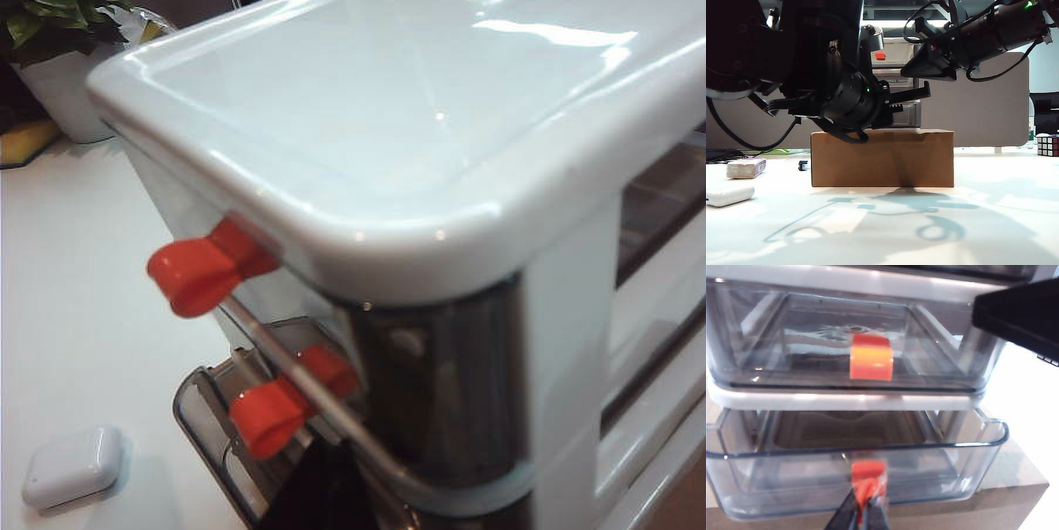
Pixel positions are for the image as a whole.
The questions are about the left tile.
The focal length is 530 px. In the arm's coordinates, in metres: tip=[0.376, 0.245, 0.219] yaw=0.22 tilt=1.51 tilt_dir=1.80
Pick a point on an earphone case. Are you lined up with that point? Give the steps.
Earphone case: at (73, 465)
Spot straight below the gripper: (332, 461)
Gap right in the image: about -0.209 m
Gap up in the image: about 0.131 m
Image right, in the arm's axes = (cos(yaw), sin(yaw)) = (cos(0.22), sin(0.22)) = (0.976, 0.218)
Image up, in the arm's axes = (-sin(yaw), cos(yaw)) = (-0.218, 0.976)
Move = gap right * image right + gap up * image up = -0.209 * (0.976, 0.218) + 0.131 * (-0.218, 0.976) = (-0.233, 0.082) m
Goal = tip + move = (0.376, 0.245) + (-0.233, 0.082) = (0.143, 0.327) m
Length of the move = sqrt((-0.233)^2 + 0.082^2) = 0.247 m
Lined up (within 0.02 m)? 0.247 >= 0.02, so no
